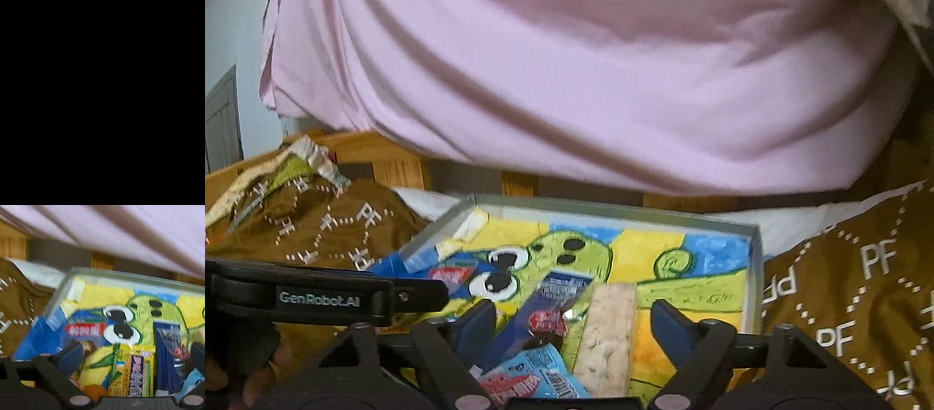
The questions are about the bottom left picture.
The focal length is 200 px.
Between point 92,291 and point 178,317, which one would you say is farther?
point 92,291

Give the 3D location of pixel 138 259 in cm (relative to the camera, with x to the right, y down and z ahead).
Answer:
(6.7, -9.0, 35.0)

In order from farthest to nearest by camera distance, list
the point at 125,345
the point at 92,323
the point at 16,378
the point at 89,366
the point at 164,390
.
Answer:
the point at 92,323
the point at 125,345
the point at 89,366
the point at 164,390
the point at 16,378

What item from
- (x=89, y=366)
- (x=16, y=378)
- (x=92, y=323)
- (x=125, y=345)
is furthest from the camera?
(x=92, y=323)

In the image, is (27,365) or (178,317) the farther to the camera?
(178,317)

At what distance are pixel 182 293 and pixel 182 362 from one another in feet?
0.537

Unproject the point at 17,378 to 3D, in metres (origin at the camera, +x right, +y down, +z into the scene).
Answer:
(-0.040, 0.032, 0.079)

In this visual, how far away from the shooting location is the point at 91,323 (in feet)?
0.957

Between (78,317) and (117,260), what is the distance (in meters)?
0.147

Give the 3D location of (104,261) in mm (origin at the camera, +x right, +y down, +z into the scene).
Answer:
(3, -91, 376)

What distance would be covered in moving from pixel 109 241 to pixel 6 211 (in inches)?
8.42

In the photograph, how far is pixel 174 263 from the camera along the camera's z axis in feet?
1.123

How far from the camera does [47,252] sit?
0.385 metres

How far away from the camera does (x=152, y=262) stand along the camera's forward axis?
0.349 metres

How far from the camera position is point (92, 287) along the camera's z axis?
14.08 inches

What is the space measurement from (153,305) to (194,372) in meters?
0.151

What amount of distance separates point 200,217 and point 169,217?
8.2 centimetres

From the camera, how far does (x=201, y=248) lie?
0.331 meters

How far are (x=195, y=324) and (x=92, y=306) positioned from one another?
0.590 ft

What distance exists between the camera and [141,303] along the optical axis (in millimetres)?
336

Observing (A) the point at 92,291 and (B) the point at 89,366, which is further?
(A) the point at 92,291

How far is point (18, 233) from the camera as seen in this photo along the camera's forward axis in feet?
1.121

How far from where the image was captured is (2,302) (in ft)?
0.903
